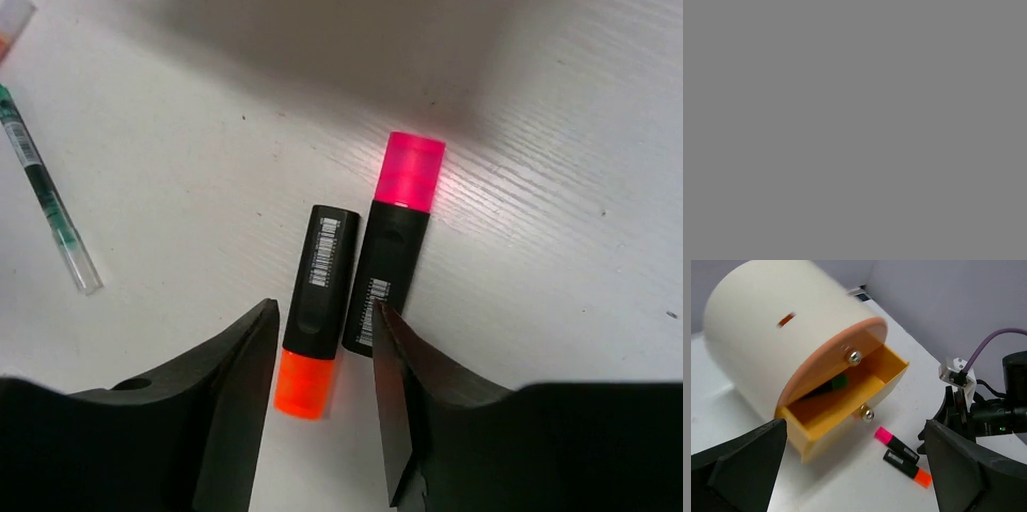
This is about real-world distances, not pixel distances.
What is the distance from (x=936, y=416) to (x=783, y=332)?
11.34 inches

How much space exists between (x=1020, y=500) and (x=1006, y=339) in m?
0.67

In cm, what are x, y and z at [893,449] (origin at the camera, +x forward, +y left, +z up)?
(50.4, -7.1, -13.1)

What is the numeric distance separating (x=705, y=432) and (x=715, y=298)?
9.07 inches

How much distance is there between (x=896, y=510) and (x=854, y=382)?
0.25 metres

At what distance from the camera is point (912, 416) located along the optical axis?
0.57 m

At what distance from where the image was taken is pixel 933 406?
0.61 m

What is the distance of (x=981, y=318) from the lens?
25.00 inches

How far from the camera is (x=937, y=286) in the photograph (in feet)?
2.23

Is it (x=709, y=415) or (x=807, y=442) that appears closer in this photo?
(x=807, y=442)

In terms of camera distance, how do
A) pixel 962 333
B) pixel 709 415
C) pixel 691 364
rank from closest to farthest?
pixel 709 415 → pixel 691 364 → pixel 962 333

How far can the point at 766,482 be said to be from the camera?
0.388 ft

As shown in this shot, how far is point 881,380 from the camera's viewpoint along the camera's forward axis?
0.47m

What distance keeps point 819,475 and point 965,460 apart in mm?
389

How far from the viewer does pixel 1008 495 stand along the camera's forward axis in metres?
0.06

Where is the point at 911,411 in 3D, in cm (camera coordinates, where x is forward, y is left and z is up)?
(58.4, -12.5, -6.2)

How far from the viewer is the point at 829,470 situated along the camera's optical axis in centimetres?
44.7

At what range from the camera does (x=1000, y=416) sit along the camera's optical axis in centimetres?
36.1

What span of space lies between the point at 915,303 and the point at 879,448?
18.46 inches

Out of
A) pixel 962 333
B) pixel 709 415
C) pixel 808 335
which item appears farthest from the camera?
pixel 962 333

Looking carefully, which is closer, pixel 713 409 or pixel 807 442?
pixel 807 442

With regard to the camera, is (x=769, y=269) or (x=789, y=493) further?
(x=789, y=493)

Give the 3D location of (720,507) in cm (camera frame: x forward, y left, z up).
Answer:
(8.1, 4.7, -4.1)
